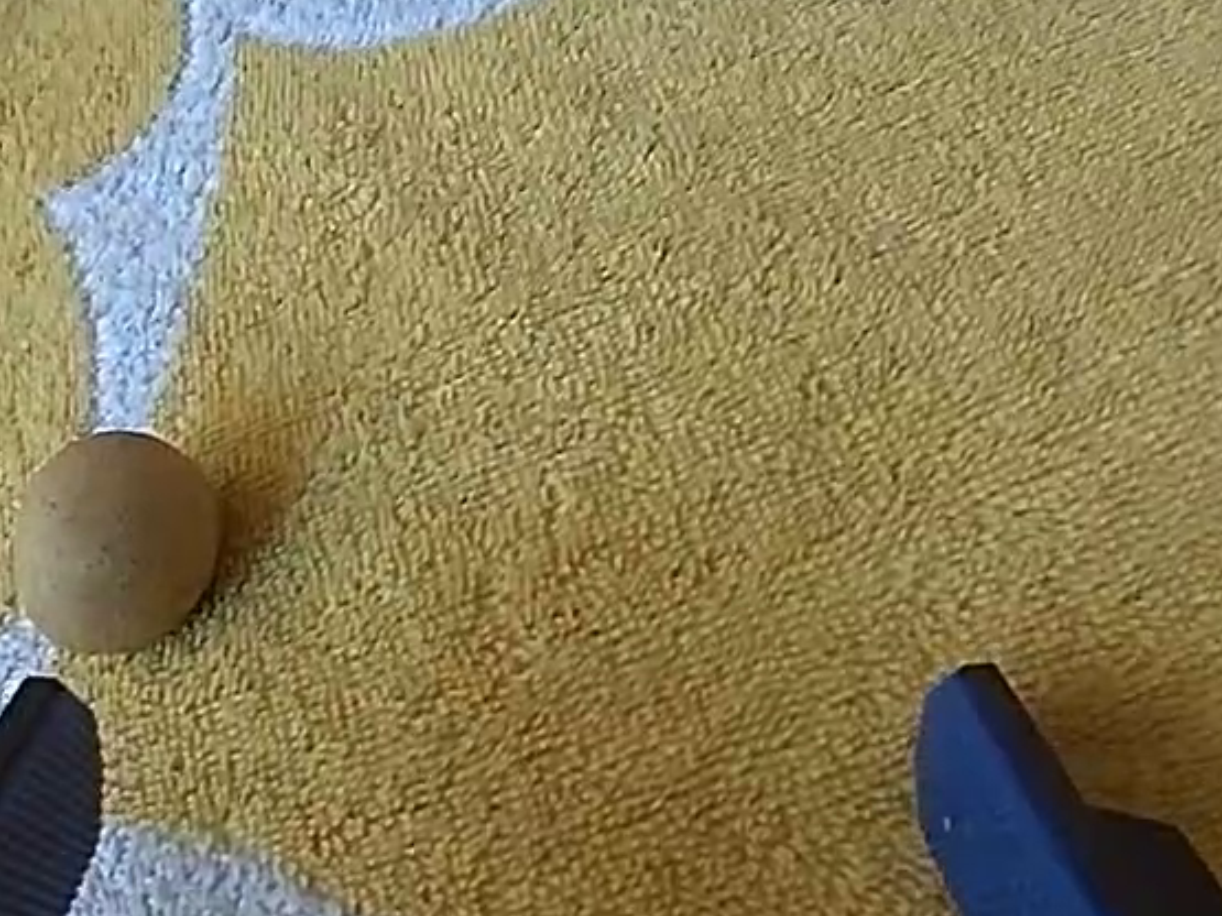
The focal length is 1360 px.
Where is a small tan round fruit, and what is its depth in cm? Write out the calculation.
Location: (122, 527)
Edges: (117, 432), (117, 652)
Size in the image = 652 - 432 = 220 px
Real size ≈ 2.7 cm
Depth = focal length · real size / size in the image = 1360 · 2.7 / 220 = 16.7 cm
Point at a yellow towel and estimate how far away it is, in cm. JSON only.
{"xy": [1198, 58], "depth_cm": 15.1}
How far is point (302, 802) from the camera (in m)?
0.144
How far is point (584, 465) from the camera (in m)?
0.155
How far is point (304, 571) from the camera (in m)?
0.164
